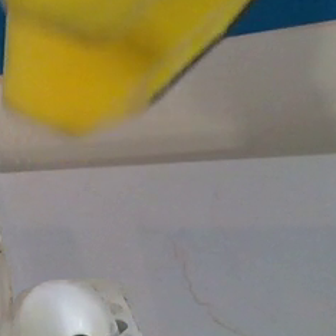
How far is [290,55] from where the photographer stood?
0.657 metres

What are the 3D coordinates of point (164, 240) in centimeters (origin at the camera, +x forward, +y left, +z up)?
(51.5, 0.4, -6.6)

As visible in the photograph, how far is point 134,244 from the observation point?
1.692 ft

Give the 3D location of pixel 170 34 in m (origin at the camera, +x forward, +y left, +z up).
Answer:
(0.104, 0.000, 0.024)

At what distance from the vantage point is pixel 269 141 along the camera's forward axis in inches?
27.54

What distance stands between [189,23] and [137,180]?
0.555 m

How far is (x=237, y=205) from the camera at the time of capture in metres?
0.554

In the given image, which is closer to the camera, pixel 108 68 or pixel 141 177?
pixel 108 68

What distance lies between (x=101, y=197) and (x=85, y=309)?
565mm

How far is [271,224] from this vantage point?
0.506 meters

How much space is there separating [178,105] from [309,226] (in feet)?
0.915

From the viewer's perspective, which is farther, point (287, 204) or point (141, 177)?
point (141, 177)

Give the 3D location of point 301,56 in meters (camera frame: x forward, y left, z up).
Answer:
(0.655, -0.142, 0.120)

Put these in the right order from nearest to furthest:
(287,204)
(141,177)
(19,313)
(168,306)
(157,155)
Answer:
(19,313), (168,306), (287,204), (141,177), (157,155)

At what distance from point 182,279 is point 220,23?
1.154ft

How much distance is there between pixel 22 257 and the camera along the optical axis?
1.737ft

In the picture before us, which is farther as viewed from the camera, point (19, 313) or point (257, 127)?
point (257, 127)

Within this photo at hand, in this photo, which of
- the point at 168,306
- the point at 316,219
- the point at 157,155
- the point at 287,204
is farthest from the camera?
the point at 157,155

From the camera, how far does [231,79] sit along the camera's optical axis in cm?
68.7

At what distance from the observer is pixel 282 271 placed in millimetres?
437

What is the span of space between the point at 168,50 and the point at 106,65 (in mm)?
12

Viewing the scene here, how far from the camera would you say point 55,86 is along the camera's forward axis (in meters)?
0.097

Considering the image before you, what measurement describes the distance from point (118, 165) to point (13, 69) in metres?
0.686
